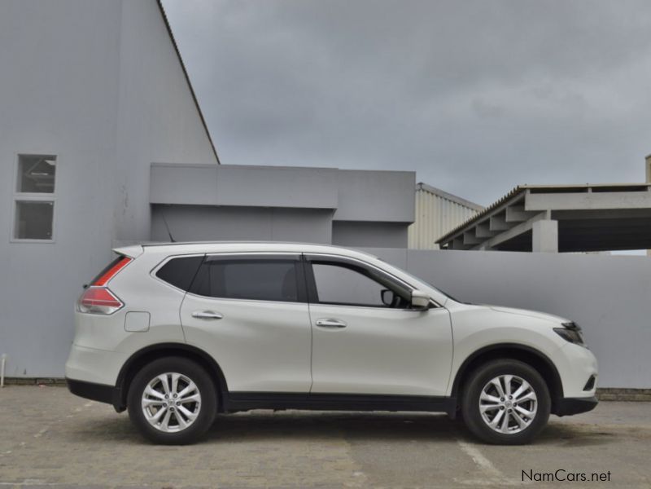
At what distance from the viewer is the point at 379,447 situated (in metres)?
6.77

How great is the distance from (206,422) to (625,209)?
10.5 m

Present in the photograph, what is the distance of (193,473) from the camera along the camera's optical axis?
5.68m

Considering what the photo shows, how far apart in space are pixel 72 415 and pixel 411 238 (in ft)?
67.7

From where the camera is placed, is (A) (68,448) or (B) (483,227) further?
(B) (483,227)

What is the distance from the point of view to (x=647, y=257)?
417 inches

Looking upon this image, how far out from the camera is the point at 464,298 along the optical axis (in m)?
10.3

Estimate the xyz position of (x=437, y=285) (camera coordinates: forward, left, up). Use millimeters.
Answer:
(10289, -1584, -582)

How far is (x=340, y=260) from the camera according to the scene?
703 cm

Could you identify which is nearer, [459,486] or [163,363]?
[459,486]

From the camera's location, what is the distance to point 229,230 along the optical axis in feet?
45.0

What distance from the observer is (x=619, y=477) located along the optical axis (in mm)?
5832

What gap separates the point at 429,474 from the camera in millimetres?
5801

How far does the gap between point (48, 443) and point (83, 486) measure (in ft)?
5.37

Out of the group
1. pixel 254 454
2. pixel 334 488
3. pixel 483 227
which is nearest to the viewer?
pixel 334 488

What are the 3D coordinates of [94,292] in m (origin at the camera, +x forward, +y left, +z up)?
(6.72, 2.13, -0.45)

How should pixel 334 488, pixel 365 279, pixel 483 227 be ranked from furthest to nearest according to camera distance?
pixel 483 227
pixel 365 279
pixel 334 488

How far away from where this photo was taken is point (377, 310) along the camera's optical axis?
269 inches

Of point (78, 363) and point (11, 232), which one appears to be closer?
point (78, 363)

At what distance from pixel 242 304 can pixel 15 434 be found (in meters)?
2.63

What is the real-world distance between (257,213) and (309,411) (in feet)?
18.7

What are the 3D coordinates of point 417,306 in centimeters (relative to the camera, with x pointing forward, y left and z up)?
(674, -85, -57)

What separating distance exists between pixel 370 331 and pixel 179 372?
5.83 feet
